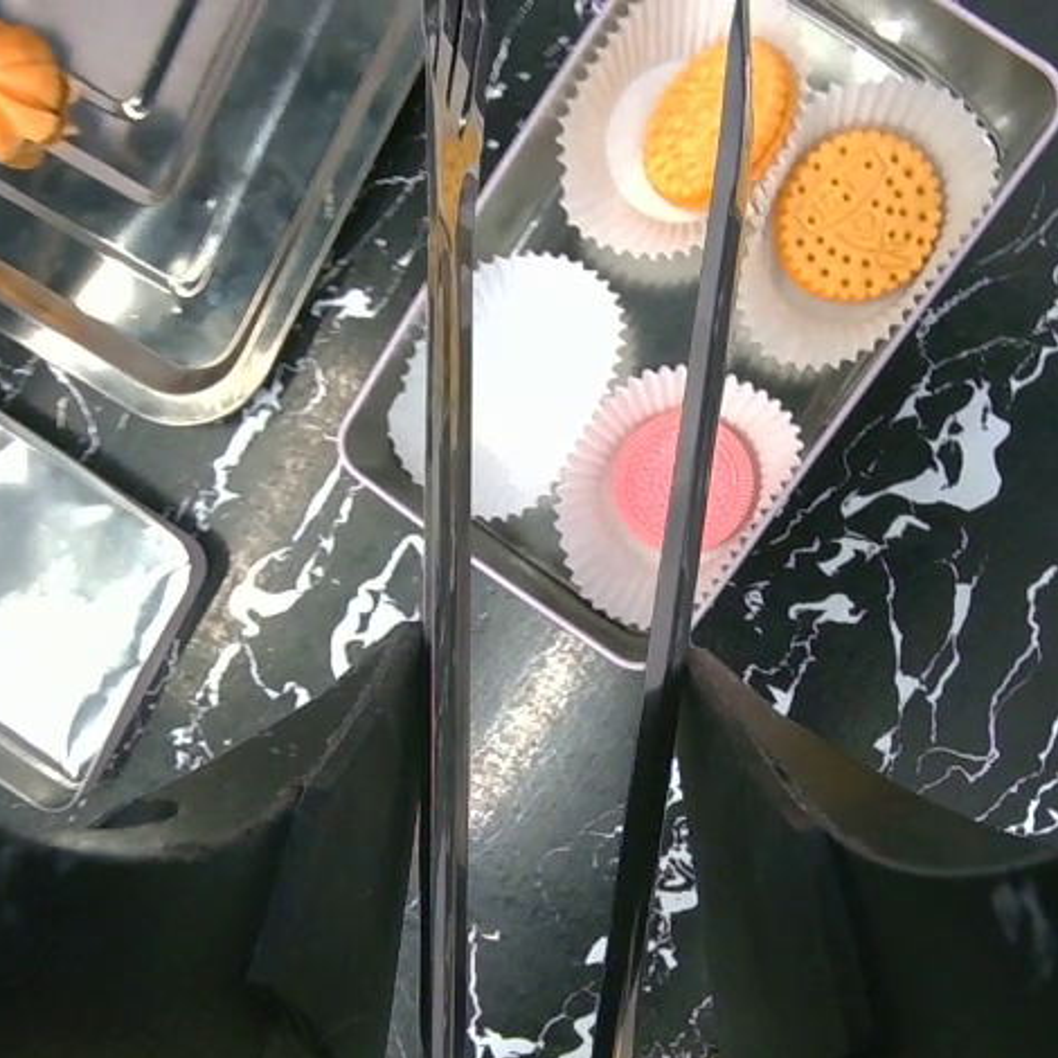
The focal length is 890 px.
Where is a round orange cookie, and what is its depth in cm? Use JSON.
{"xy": [858, 212], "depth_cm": 25.7}
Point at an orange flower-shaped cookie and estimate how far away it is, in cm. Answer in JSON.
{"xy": [7, 91], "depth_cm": 29.5}
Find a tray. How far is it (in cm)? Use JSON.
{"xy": [12, 602], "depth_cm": 32.7}
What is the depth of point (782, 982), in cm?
7.7
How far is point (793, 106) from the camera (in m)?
0.242
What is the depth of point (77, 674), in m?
0.327
